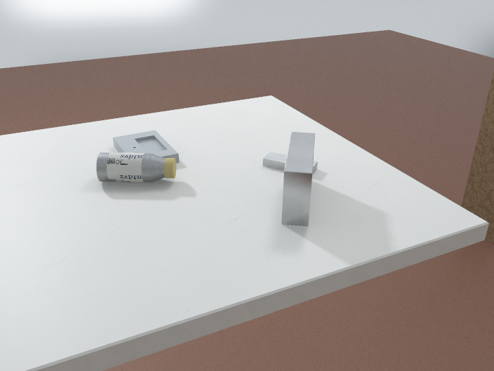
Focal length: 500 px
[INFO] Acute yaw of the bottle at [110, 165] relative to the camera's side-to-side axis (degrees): 1°
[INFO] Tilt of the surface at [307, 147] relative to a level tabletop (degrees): 0°
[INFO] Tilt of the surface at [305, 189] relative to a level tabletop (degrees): 90°
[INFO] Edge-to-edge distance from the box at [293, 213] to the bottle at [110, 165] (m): 0.165 meters
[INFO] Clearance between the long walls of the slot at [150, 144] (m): 0.034 meters
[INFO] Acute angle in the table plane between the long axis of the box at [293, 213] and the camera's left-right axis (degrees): 82°
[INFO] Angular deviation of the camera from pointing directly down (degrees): 62°
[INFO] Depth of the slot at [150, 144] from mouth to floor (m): 0.006 meters
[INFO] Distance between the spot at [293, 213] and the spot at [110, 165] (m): 0.276 meters
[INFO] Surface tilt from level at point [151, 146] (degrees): 0°
